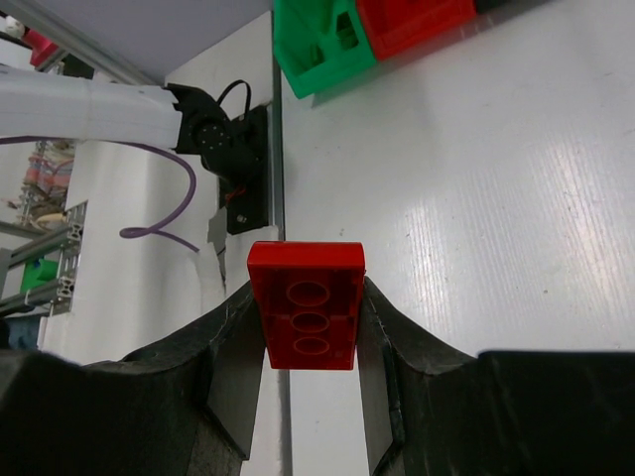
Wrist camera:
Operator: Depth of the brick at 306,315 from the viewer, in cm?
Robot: 12.3 centimeters
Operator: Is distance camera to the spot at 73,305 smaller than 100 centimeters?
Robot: yes
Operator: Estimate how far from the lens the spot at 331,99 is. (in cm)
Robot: 54.1 centimeters
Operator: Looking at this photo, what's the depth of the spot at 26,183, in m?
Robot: 1.807 meters
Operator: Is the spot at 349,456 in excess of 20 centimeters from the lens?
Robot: yes
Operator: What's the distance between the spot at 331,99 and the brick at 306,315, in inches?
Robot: 18.5 inches
